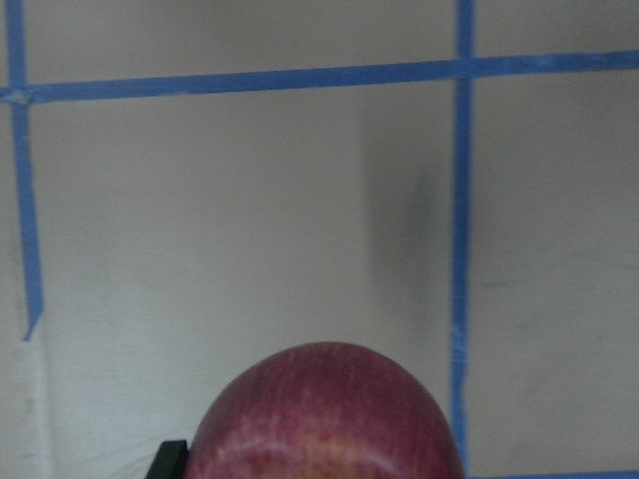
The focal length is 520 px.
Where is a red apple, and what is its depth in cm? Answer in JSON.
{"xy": [323, 443], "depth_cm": 13.4}
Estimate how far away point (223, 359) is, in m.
0.314
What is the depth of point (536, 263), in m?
0.303
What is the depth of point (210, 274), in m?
0.308
